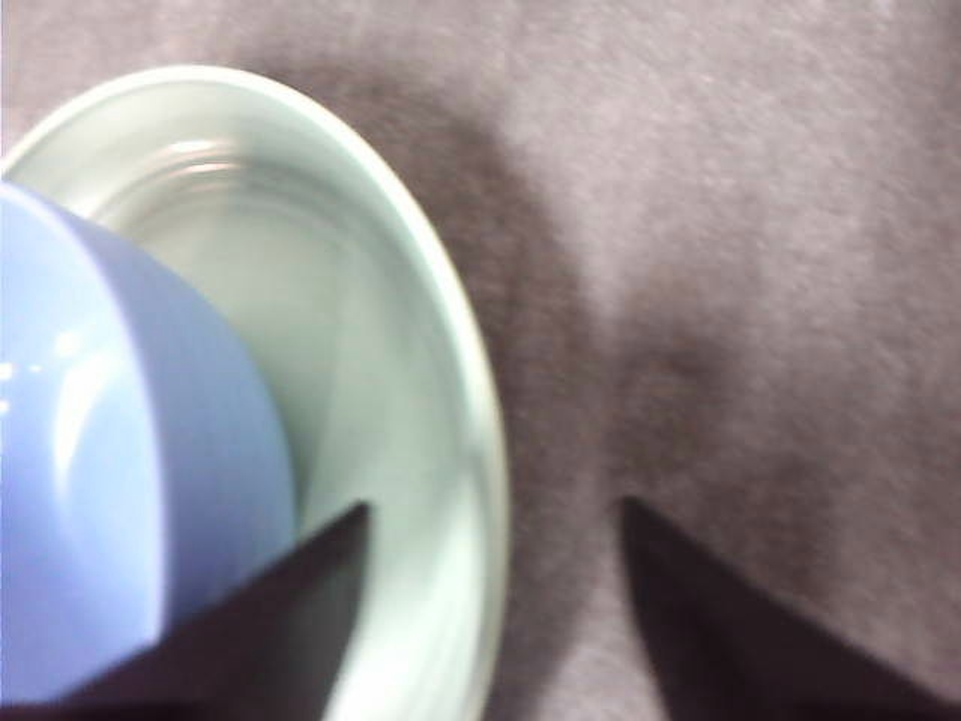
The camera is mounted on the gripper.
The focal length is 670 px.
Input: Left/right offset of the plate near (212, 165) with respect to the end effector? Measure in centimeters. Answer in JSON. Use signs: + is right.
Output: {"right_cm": -7.1}
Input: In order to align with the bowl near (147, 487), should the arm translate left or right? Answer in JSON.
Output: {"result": "left"}
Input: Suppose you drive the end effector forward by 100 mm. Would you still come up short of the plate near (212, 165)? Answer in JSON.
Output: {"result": false}
